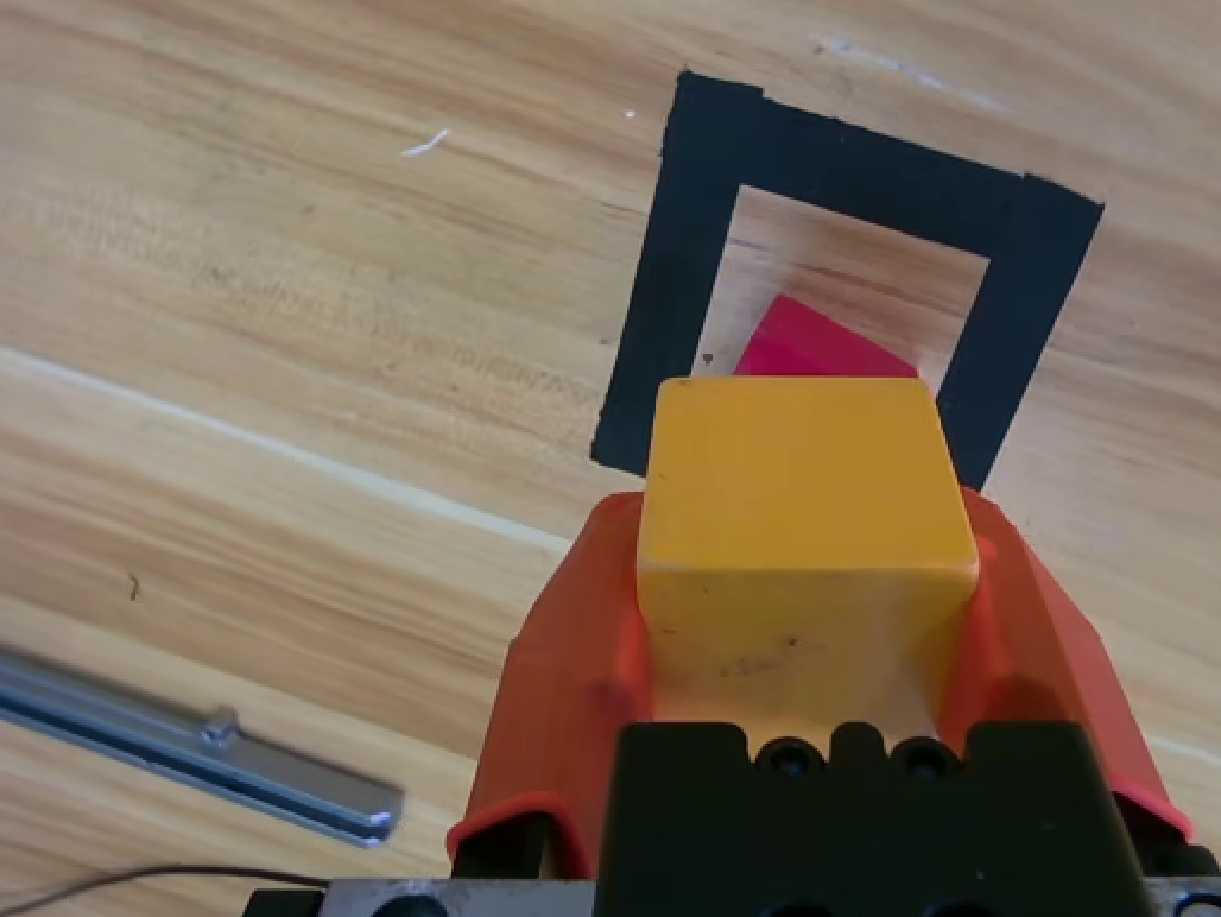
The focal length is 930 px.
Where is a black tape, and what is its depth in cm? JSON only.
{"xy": [732, 138], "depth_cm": 21.9}
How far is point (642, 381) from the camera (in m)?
0.246
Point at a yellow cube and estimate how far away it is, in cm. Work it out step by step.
Location: (806, 573)
Opposite edges: (637, 561), (975, 561)
Apparent size = 975 − 637 = 338 px
Actual size ≈ 4.2 cm
Depth = focal length × actual size / apparent size = 930 × 4.2 / 338 = 11.6 cm
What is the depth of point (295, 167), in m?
0.239
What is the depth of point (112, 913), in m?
0.366
